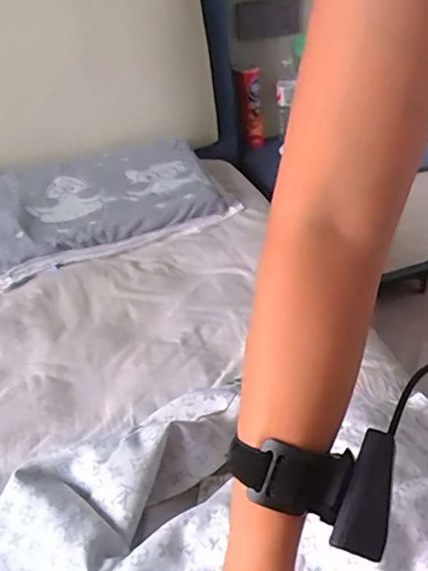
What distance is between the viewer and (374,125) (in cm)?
24.1

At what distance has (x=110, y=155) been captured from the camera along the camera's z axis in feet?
4.738

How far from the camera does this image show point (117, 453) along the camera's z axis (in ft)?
1.775

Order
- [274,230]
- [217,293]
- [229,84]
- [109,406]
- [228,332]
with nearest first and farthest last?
[274,230], [109,406], [228,332], [217,293], [229,84]

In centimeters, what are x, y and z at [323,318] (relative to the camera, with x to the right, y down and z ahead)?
(5.9, 1.8, 27.7)

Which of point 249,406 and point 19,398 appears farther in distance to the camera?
point 19,398

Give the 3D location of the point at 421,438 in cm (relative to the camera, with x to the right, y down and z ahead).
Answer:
(23.8, 17.5, 56.3)

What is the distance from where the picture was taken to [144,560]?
46.0cm

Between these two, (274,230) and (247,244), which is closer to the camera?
(274,230)

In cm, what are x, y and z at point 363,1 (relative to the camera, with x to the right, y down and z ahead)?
(6.1, -11.3, 22.3)

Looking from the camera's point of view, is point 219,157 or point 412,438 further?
point 219,157

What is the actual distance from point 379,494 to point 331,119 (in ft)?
0.646

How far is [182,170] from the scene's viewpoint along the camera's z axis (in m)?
1.256

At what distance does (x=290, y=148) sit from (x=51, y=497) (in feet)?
1.410

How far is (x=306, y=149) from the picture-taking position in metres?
0.263

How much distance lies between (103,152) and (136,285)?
20.64 inches

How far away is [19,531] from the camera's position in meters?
0.518

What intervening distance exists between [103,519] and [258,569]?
287mm

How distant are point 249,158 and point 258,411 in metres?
1.344

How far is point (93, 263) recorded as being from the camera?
3.830 ft

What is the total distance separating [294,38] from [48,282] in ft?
3.120

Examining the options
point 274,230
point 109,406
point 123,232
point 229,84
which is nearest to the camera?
point 274,230

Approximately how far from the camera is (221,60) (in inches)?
56.59
